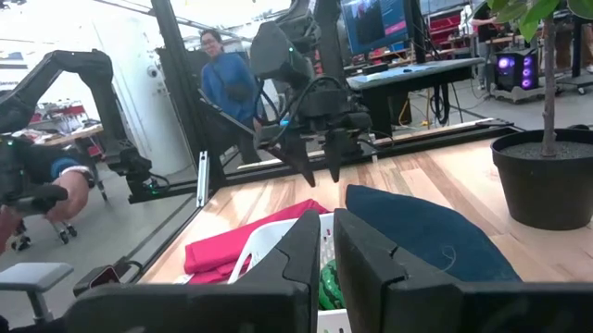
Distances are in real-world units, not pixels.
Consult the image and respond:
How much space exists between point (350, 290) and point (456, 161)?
0.622m

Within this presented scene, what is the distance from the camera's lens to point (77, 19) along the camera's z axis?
3140 mm

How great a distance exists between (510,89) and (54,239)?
200.84 inches

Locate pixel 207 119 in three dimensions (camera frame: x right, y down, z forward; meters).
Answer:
(-0.231, -0.124, 0.773)

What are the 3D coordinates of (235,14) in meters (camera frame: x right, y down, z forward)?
(-0.789, -1.982, 3.850)

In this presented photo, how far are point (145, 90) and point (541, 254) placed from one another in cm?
385.0

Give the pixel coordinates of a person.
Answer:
[227, 84]

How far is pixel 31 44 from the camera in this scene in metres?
3.024

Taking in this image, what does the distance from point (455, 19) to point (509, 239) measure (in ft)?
14.833

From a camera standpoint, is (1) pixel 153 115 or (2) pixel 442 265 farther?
(1) pixel 153 115

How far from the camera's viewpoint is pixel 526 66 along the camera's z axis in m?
3.422

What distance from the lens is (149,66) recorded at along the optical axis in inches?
136.86

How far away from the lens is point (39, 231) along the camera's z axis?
2.971 m

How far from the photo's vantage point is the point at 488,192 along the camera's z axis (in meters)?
0.473

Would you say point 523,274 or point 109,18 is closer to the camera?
point 523,274

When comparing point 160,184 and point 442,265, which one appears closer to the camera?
point 442,265

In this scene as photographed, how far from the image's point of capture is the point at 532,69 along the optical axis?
341.6cm

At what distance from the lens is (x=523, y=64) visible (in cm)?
343.9
